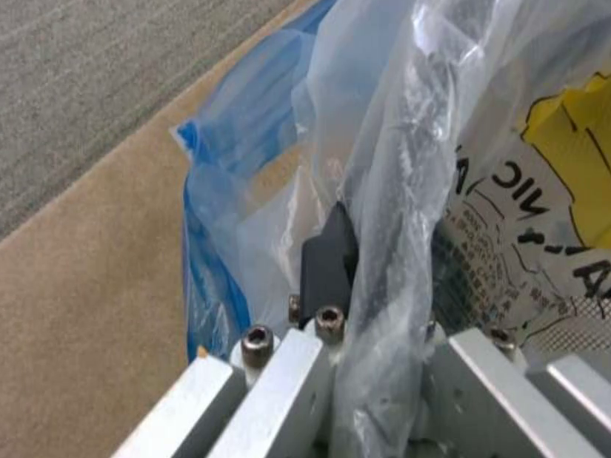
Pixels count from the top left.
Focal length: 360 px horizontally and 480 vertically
Q1. distance camera point 507,197
1) 2.4 centimeters
2) 10.0 centimeters
3) 4.9 centimeters
4) 20.6 centimeters
A1. 4

Q2. I need the actual distance from point 120,98 to point 78,128, not the on-screen one.
1) 7.4 centimeters
2) 3.5 centimeters
3) 1.6 centimeters
4) 0.8 centimeters
A2. 1

Q3. Who's farther from the camera here, point 64,136 or point 4,289?
1) point 64,136
2) point 4,289
A3. 1

Q4. What is the distance between the camera and point 550,237?
1) 20.5 centimeters
2) 76.8 centimeters
3) 148.4 centimeters
4) 39.7 centimeters
A4. 1

Q5. I'm trying to figure out if point 120,98 or point 171,5 is closer to the camera. Which?
1) point 171,5
2) point 120,98
A5. 2

Q6. Please report the distance between the lens and point 78,128.
1) 13.8 centimeters
2) 28.2 centimeters
3) 57.3 centimeters
A6. 3

Q7. I'd like to know the distance between point 550,237 and point 171,5.
1) 151.8 centimeters
2) 16.5 centimeters
3) 34.6 centimeters
4) 72.5 centimeters
A7. 4

Q8. dist point 507,197 to point 4,289?
1) 32.6 centimeters
2) 55.8 centimeters
A8. 2

